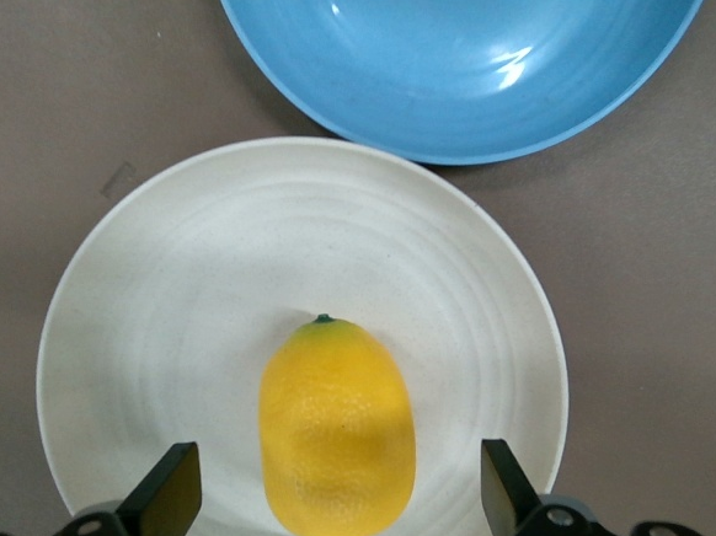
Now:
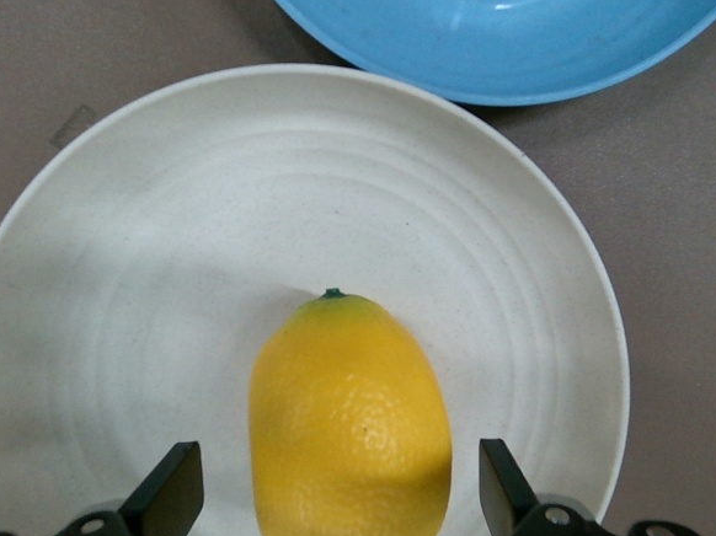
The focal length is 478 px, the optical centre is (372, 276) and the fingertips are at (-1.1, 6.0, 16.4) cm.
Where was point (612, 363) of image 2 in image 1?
[555, 373]
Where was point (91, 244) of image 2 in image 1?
[135, 276]
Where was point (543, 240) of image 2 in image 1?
[499, 271]
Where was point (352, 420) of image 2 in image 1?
[333, 419]
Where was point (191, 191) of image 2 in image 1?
[212, 232]
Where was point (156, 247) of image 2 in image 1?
[186, 277]
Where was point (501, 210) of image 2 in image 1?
[465, 245]
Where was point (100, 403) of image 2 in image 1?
[143, 402]
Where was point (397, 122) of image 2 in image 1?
[376, 177]
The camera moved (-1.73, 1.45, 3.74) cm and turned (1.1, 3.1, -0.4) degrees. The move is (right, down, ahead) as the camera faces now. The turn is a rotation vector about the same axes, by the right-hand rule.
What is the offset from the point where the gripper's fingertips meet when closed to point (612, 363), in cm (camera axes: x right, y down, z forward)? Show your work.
In image 1: (555, 373)
Lens distortion: small
Without the rotation = (555, 373) rotated by (-1.1, -3.1, 0.4) degrees = (526, 382)
Shift in x = 526 − 612 = -86 px
Pixels from centre = 526 − 372 = 154 px
Depth = (focal length × move right − pixels from centre × move ahead) ÷ shift = (478 × (-1.73) − 154 × 3.74) ÷ (-86) = (-826.94 − 575.96) ÷ (-86) = -1402.9 ÷ (-86) = 16.3 cm
Right of the camera = (x − centre x) × depth ÷ focal length = (612 − 372) × 16.3 ÷ 478 = 8.2 cm
Down from the camera = (y − centre y) × depth ÷ focal length = (363 − 276) × 16.3 ÷ 478 = 3.0 cm
Offset = (right, down, depth) − fingertips = (8.2, 3.0, 16.3) − (-1.1, 6.0, 16.4) = (9.3, -3.0, -0.1) cm
Between the fingers? no
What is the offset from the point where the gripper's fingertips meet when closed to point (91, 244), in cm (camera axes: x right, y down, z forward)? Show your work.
In image 1: (135, 276)
Lens distortion: small
Without the rotation = (135, 276) rotated by (-1.1, -3.1, 0.4) degrees = (102, 284)
Shift in y = 284 − 244 = 40 px
Pixels from centre = 284 − 276 = 8 px
Depth = (focal length × move down − pixels from centre × move ahead) ÷ shift = (478 × 1.45 − 8 × 3.74) ÷ 40 = (693.1 − 29.92) ÷ 40 = 663.18 ÷ 40 = 16.6 cm
Right of the camera = (x − centre x) × depth ÷ focal length = (91 − 372) × 16.6 ÷ 478 = -9.8 cm
Down from the camera = (y − centre y) × depth ÷ focal length = (244 − 276) × 16.6 ÷ 478 = -1.1 cm
Offset = (right, down, depth) − fingertips = (-9.8, -1.1, 16.6) − (-1.1, 6.0, 16.4) = (-8.7, -7.1, 0.2) cm
Between the fingers? no
